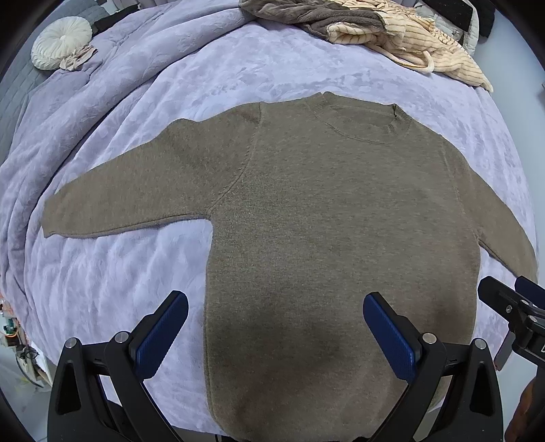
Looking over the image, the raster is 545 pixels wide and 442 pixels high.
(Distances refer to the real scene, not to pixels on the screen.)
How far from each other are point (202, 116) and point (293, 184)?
18.6cm

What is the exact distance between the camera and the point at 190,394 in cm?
20.0

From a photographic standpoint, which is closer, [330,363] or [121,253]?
[330,363]

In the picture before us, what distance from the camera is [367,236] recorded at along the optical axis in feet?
0.787

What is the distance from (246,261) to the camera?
0.775ft

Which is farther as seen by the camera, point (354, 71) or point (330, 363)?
point (354, 71)

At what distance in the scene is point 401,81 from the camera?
0.284m

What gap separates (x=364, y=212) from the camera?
24.8 cm

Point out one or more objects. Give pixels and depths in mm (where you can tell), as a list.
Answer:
- striped cream garment (408,37)
- brown knit sweater (340,221): 246 mm

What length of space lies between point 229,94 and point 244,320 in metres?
0.339

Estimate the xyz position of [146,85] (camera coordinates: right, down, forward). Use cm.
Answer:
(-27.5, -31.5, 30.6)

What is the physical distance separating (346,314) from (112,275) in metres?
0.318

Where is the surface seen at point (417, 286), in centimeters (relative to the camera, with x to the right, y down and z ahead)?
(18.7, 7.2, 22.0)

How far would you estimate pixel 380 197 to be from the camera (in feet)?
0.829

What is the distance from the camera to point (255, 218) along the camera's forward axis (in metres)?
0.248

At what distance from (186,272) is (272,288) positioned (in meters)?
0.107

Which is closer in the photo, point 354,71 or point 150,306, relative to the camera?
point 150,306

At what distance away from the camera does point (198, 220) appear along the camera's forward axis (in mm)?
254
